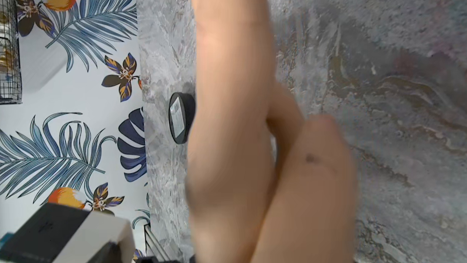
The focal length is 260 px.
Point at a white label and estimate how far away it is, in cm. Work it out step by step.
Pixel: (176, 110)
Edges: (174, 101), (179, 134)
Span in the image = √((179 − 174)² + (134 − 101)²) = 33 px
Actual span ≈ 5.3 cm
Distance = focal length × actual span ÷ span in the image = 260 × 5.3 ÷ 33 = 41.8 cm
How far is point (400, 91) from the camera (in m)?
0.156
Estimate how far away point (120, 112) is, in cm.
74.3
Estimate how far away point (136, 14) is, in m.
0.770
